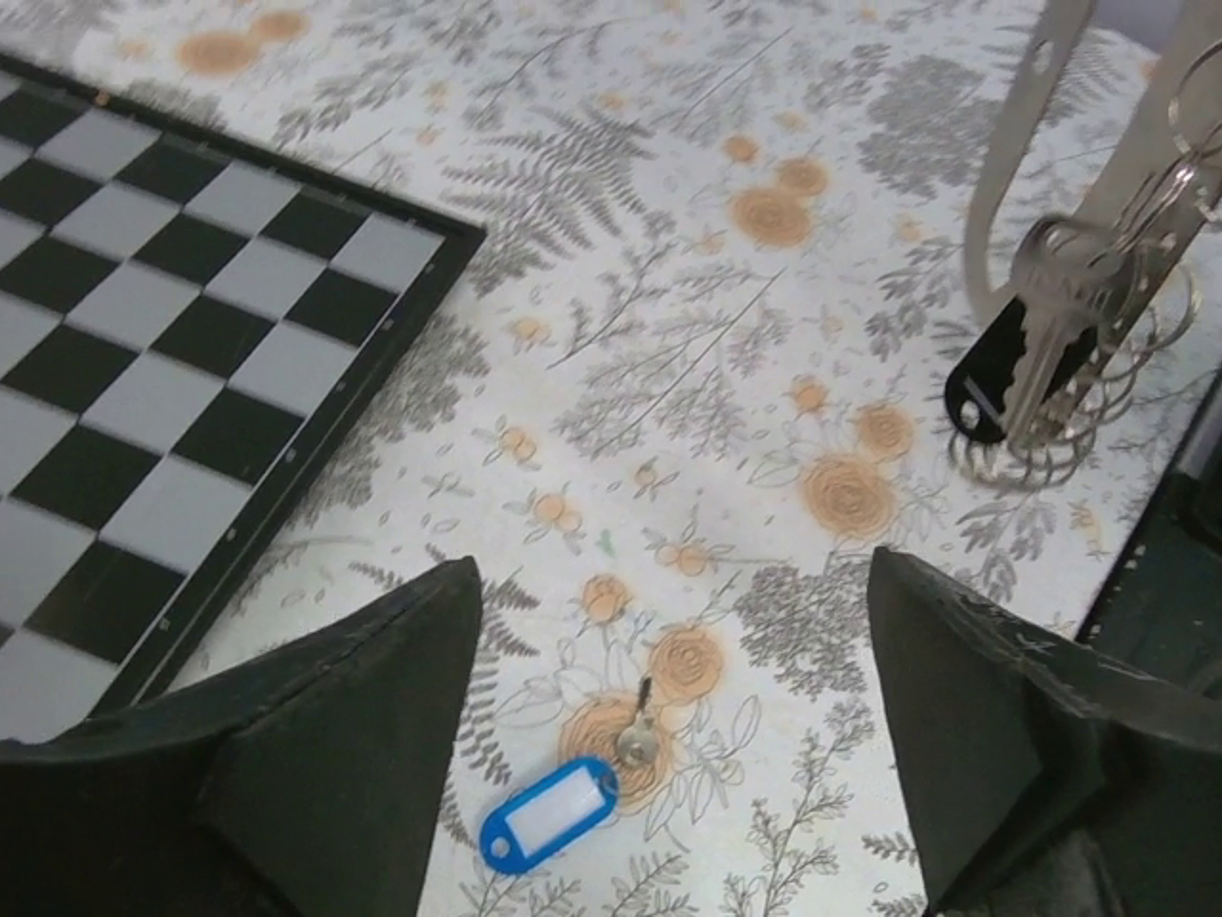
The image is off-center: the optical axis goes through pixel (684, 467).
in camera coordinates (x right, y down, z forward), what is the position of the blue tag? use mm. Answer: (-46, 115, 267)
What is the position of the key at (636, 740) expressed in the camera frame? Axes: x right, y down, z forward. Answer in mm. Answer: (-16, 96, 289)
